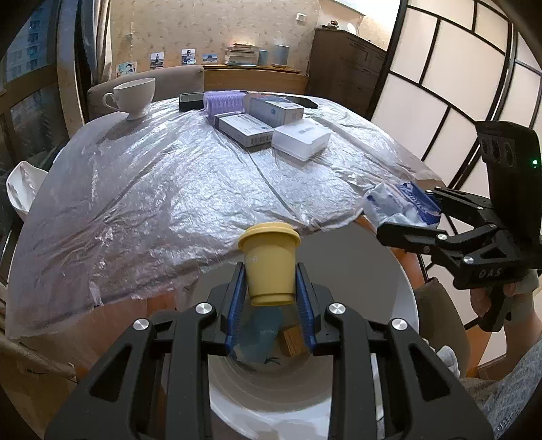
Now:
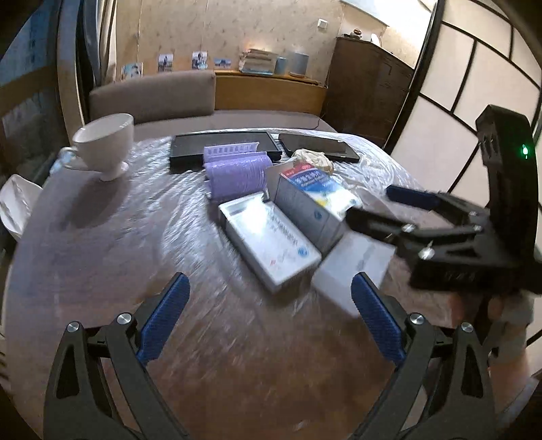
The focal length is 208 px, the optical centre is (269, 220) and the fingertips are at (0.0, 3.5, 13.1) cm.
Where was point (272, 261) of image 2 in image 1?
[245, 129]
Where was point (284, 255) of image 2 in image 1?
[253, 128]
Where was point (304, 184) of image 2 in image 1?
[265, 99]
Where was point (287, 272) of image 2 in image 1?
[254, 133]
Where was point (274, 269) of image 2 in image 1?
[246, 132]
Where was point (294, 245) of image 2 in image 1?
[259, 126]
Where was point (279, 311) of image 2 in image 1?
[251, 154]
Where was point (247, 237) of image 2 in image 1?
[230, 123]
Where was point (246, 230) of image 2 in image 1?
[230, 121]
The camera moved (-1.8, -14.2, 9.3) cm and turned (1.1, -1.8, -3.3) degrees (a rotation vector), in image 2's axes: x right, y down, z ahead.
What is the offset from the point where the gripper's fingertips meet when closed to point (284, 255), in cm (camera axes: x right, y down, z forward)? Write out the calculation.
In image 1: (253, 128)
Lens distortion: too large to triangulate
Depth ≈ 16.0 cm
Right of the camera = (x − centre x) × depth ÷ focal length = (284 − 269) × 16.0 ÷ 208 = 1.2 cm
Down from the camera = (y − centre y) × depth ÷ focal length = (255 − 220) × 16.0 ÷ 208 = 2.7 cm
Offset = (right, down, depth) − fingertips = (1.2, 2.7, 16.0) − (0.0, 3.5, 13.1) = (1.2, -0.8, 2.9) cm
Between the fingers? no
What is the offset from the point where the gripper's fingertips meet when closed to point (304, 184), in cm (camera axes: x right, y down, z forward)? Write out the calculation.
In image 1: (265, 99)
Lens distortion: too large to triangulate
Depth ≈ 18.1 cm
Right of the camera = (x − centre x) × depth ÷ focal length = (304 − 269) × 18.1 ÷ 208 = 3.0 cm
Down from the camera = (y − centre y) × depth ÷ focal length = (184 − 220) × 18.1 ÷ 208 = -3.1 cm
Offset = (right, down, depth) − fingertips = (3.0, -3.1, 18.1) − (0.0, 3.5, 13.1) = (3.0, -6.6, 5.0) cm
Between the fingers? no
